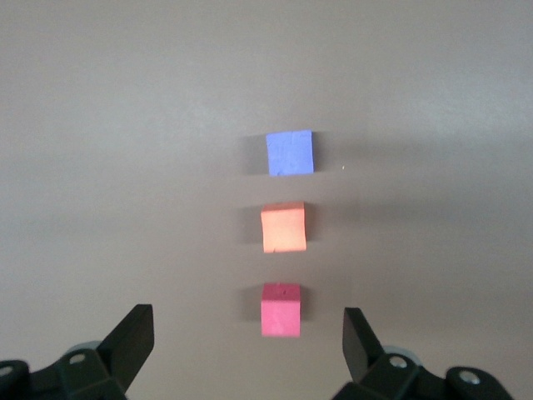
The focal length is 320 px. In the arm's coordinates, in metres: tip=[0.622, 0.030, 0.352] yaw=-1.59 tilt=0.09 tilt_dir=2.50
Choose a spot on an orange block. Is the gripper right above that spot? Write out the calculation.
Orange block: pixel (284, 227)
Where the gripper would land: (273, 211)
Offset right in the image: about 0.015 m
Offset up in the image: about -0.022 m
Image right, in the arm's axes = (cos(yaw), sin(yaw)) = (cos(-1.59), sin(-1.59)) = (-0.019, -1.000)
Image up, in the arm's axes = (-sin(yaw), cos(yaw)) = (1.000, -0.019)
Move = offset right * image right + offset up * image up = 0.015 * (-0.019, -1.000) + (-0.022) * (1.000, -0.019) = (-0.022, -0.015) m
Goal = tip + move = (0.622, 0.030) + (-0.022, -0.015) = (0.600, 0.015) m
Distance to move = sqrt((-0.022)^2 + (-0.015)^2) = 0.027 m
Lined up (within 0.02 m)? 0.027 >= 0.02, so no
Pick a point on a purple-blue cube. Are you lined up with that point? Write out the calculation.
Purple-blue cube: pixel (289, 152)
Where the gripper would land: (273, 211)
Offset right in the image: about 0.023 m
Offset up in the image: about 0.084 m
Image right, in the arm's axes = (cos(yaw), sin(yaw)) = (cos(-1.59), sin(-1.59)) = (-0.019, -1.000)
Image up, in the arm's axes = (-sin(yaw), cos(yaw)) = (1.000, -0.019)
Move = offset right * image right + offset up * image up = 0.023 * (-0.019, -1.000) + 0.084 * (1.000, -0.019) = (0.084, -0.025) m
Goal = tip + move = (0.622, 0.030) + (0.084, -0.025) = (0.706, 0.005) m
Distance to move = sqrt(0.084^2 + (-0.025)^2) = 0.088 m
Lined up (within 0.02 m)? 0.088 >= 0.02, so no
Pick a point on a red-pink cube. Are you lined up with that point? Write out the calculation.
Red-pink cube: pixel (281, 308)
Where the gripper would land: (273, 211)
Offset right in the image: about 0.008 m
Offset up in the image: about -0.151 m
Image right, in the arm's axes = (cos(yaw), sin(yaw)) = (cos(-1.59), sin(-1.59)) = (-0.019, -1.000)
Image up, in the arm's axes = (-sin(yaw), cos(yaw)) = (1.000, -0.019)
Move = offset right * image right + offset up * image up = 0.008 * (-0.019, -1.000) + (-0.151) * (1.000, -0.019) = (-0.151, -0.005) m
Goal = tip + move = (0.622, 0.030) + (-0.151, -0.005) = (0.471, 0.025) m
Distance to move = sqrt((-0.151)^2 + (-0.005)^2) = 0.151 m
Lined up (within 0.02 m)? 0.151 >= 0.02, so no
